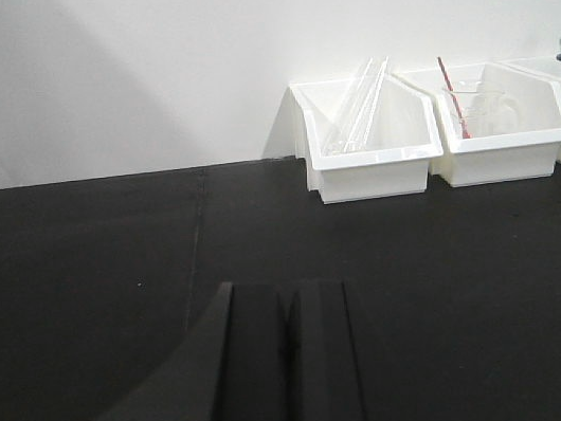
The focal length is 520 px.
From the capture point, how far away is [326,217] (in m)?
0.605

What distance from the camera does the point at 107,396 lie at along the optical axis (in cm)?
37.5

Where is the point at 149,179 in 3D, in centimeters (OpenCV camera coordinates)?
(-19.5, -4.7, 78.3)

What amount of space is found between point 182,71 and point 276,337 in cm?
71.8

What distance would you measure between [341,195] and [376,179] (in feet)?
0.151

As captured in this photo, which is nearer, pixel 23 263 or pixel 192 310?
pixel 192 310

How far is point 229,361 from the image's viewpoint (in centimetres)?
9.1

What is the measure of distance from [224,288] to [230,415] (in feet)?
0.116

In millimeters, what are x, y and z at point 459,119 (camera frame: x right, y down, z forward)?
(253, -129, 730)

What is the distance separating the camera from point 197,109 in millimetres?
785

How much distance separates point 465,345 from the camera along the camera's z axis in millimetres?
388

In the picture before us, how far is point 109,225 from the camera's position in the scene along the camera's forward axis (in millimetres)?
639

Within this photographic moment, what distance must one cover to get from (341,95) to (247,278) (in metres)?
0.390

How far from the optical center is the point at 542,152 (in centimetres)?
63.1

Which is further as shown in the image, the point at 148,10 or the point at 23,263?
the point at 148,10

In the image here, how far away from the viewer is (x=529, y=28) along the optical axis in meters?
0.782

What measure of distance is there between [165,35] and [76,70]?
0.447 ft

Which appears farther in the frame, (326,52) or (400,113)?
(326,52)

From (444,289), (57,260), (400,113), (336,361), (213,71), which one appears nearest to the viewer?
(336,361)

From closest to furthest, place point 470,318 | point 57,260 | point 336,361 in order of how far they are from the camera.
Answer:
point 336,361, point 470,318, point 57,260

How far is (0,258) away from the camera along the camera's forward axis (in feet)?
1.915

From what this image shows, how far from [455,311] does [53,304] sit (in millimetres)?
355

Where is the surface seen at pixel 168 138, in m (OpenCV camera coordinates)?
(-0.171, -0.112, 0.799)
